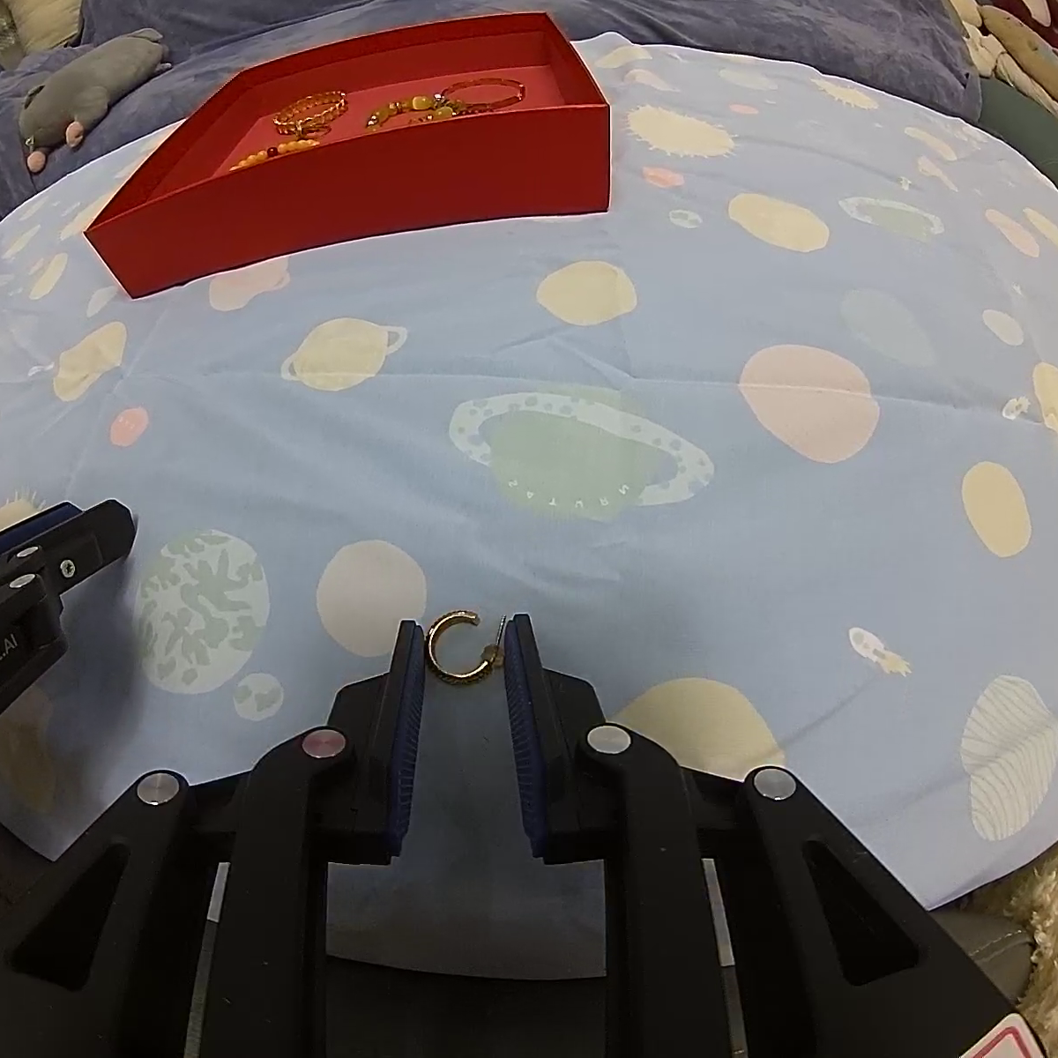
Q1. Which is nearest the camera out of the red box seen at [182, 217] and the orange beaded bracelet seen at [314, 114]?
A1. The red box

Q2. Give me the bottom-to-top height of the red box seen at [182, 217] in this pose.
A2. 5 cm

